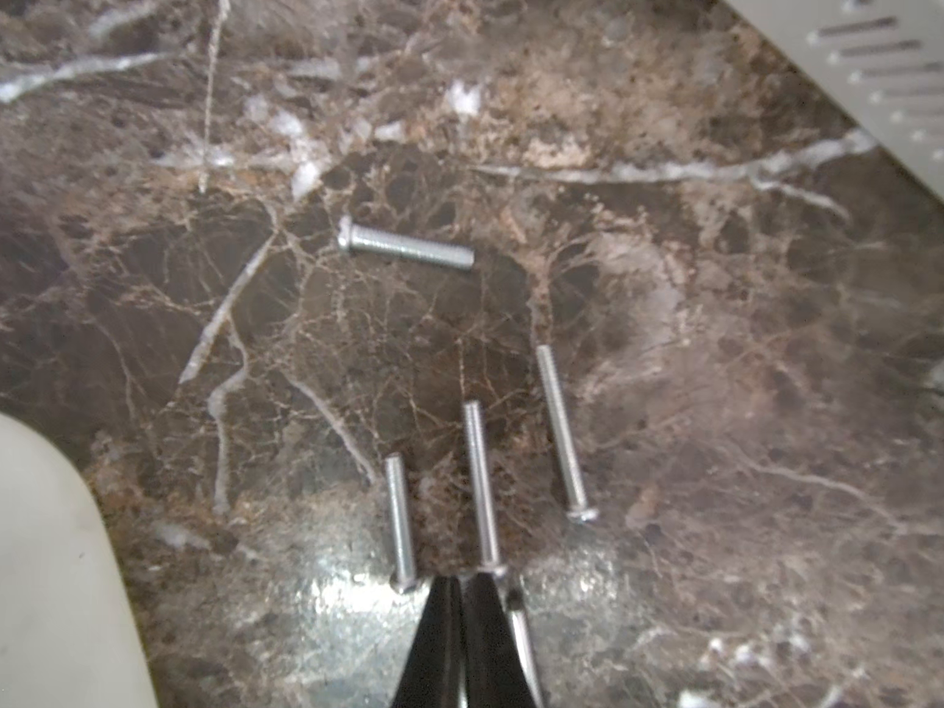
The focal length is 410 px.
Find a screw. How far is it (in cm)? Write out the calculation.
Location: (356, 237)
Edges: (339, 231), (471, 267)
Size in pixels = √((471 − 339)² + (267 − 231)²) = 137 px
True size ≈ 3.3 cm
Distance from the camera = focal length × true size ÷ size in pixels = 410 × 3.3 ÷ 137 = 9.9 cm
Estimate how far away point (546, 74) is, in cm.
10.1
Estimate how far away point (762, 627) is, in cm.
11.4
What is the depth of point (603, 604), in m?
0.114
